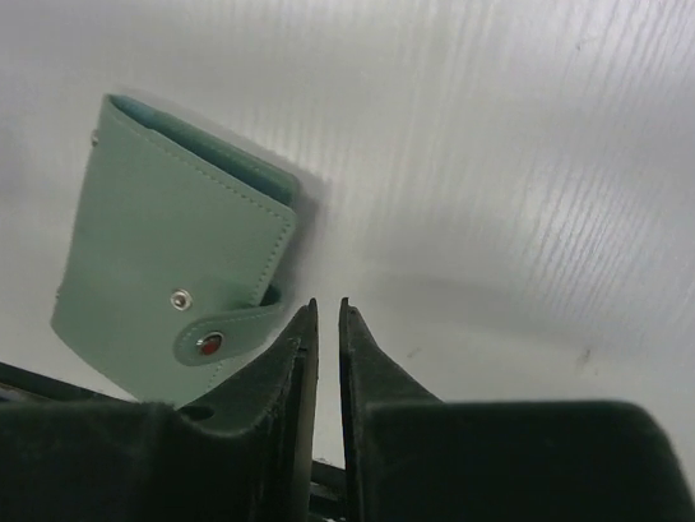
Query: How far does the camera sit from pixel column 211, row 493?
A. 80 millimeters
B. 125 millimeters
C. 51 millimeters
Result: C.
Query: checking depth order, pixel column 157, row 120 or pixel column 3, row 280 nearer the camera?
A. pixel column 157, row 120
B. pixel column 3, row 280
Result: A.
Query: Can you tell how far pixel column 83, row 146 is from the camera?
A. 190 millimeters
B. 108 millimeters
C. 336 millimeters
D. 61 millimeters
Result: A.
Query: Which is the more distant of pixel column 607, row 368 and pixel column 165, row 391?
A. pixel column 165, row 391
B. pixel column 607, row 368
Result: A.
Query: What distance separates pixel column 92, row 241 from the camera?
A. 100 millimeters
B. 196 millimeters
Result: B.
